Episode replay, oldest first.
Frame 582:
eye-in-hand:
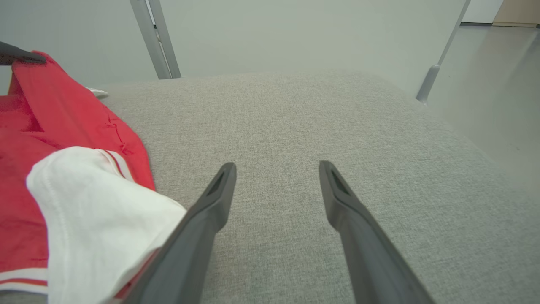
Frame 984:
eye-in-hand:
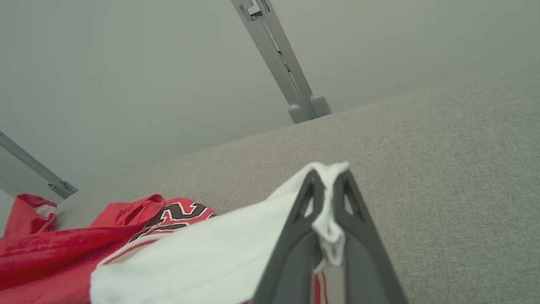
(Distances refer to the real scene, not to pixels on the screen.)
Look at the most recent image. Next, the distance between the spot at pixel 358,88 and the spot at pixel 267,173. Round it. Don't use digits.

Forty-five centimetres.

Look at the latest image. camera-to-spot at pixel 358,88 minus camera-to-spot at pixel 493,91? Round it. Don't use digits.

Forty-one centimetres.

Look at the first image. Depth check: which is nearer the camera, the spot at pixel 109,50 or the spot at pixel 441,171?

The spot at pixel 441,171.

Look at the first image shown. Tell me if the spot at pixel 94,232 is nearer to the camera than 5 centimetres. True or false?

False.

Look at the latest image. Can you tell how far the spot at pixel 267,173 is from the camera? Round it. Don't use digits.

Forty-one centimetres.

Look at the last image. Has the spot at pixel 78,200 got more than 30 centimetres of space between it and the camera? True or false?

True.

